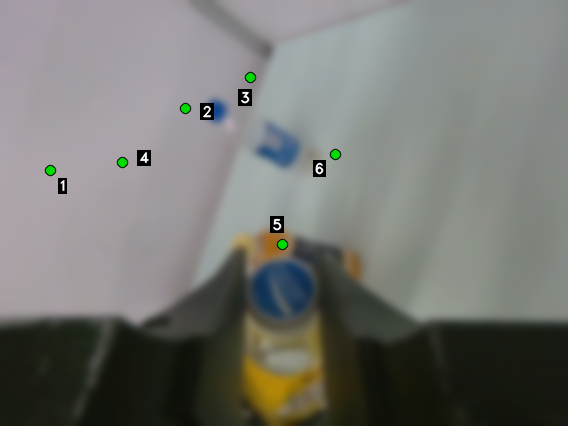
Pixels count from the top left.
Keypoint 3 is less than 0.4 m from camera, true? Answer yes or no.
no
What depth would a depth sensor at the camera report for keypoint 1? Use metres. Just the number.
0.695
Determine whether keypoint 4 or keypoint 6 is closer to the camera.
keypoint 6
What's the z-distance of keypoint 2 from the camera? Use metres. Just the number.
0.850
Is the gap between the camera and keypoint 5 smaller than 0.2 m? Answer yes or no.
no
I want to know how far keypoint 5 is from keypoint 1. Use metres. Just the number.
0.561
